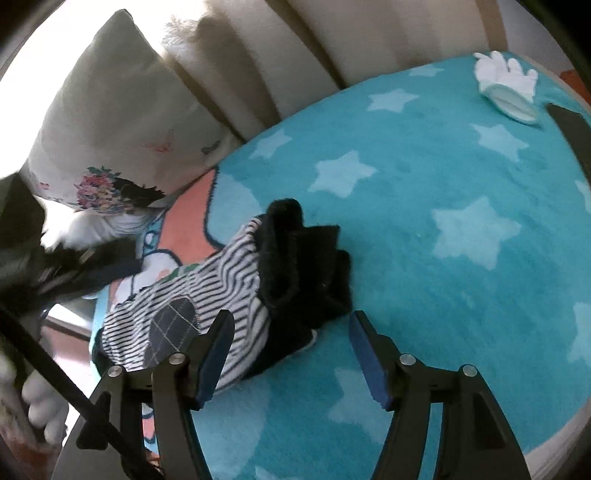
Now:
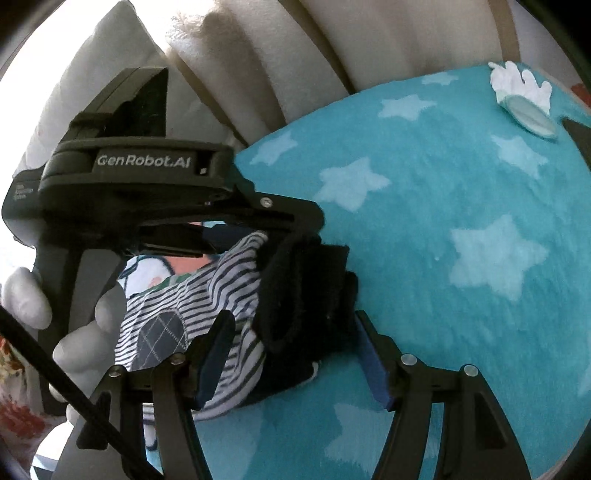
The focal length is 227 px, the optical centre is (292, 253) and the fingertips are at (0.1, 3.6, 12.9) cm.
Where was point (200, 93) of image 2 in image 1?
[197, 94]
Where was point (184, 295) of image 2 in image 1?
[194, 282]
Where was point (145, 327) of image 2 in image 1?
[157, 316]
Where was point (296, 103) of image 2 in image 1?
[288, 100]
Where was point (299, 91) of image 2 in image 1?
[291, 89]
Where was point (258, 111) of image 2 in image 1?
[253, 109]
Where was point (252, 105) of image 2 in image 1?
[247, 104]
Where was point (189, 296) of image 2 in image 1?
[200, 282]
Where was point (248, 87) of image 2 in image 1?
[242, 87]
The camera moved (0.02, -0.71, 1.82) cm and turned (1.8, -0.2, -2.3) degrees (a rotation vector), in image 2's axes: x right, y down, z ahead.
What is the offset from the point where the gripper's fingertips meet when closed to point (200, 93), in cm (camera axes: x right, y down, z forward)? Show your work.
Match in image 1: (197, 94)
Lens distortion: too large to triangulate
Depth by eye ≈ 20.0 cm
Right of the camera ≈ -10.7 cm
Down from the camera ≈ -18.7 cm
From the fingertips = (right, down, depth) - fingertips = (-10.7, -18.7, 20.0) - (0.1, 3.6, 12.9) = (-10.8, -22.3, 7.1) cm
Is that point where the fingertips would close? no
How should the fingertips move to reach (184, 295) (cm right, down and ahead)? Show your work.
Match in image 1: (194, 282)
Lens distortion: too large to triangulate
Depth by eye ≈ 16.8 cm
Right of the camera ≈ -8.8 cm
Down from the camera ≈ 3.4 cm
From the fingertips = (right, down, depth) - fingertips = (-8.8, 3.4, 16.8) - (0.1, 3.6, 12.9) = (-8.9, -0.2, 3.9) cm
Is that point where the fingertips would close? no
